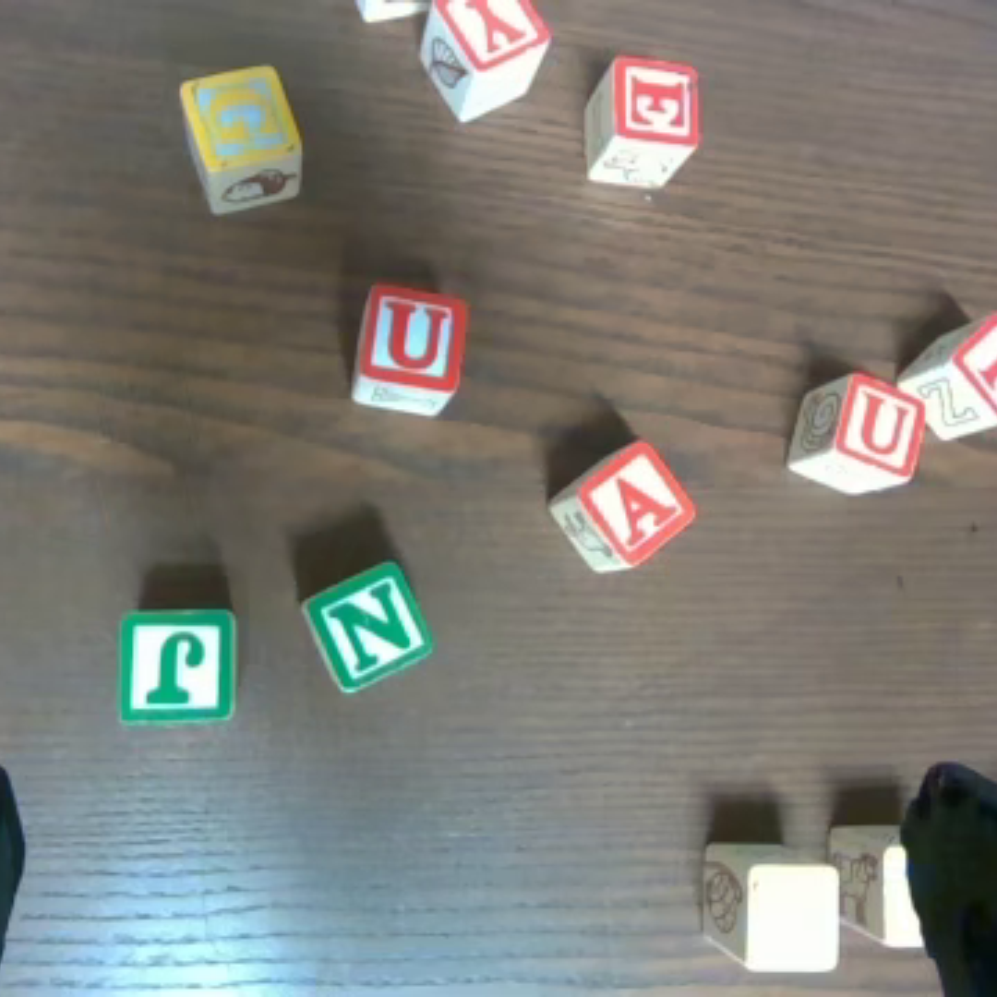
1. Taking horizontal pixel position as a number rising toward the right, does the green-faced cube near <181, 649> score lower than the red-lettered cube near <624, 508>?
Yes.
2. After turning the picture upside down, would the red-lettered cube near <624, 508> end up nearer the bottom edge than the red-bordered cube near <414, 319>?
No.
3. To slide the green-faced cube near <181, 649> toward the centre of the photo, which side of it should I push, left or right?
Left.
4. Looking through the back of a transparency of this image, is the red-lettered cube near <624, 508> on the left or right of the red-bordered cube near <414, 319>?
Left.
